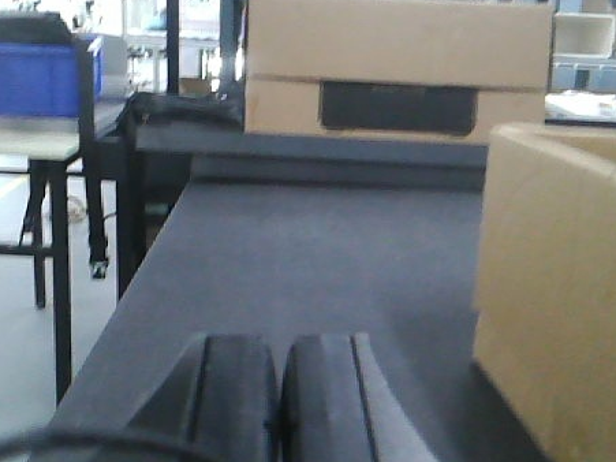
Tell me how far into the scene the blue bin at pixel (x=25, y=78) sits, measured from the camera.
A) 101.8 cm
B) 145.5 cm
B
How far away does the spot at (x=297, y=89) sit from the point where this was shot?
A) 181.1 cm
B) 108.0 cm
B
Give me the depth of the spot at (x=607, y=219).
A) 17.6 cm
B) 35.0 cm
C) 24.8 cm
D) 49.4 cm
B
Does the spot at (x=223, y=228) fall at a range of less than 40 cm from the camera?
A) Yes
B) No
B
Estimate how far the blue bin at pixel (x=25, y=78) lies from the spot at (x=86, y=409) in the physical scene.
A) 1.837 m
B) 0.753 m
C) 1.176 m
C
